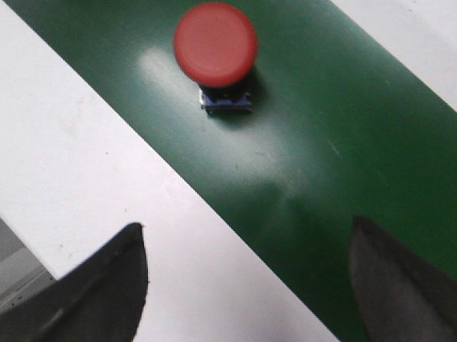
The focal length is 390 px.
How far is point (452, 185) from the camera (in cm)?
23.4
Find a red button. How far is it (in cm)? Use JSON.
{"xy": [214, 39], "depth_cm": 17.7}
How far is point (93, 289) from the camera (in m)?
0.078
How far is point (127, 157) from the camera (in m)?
0.310
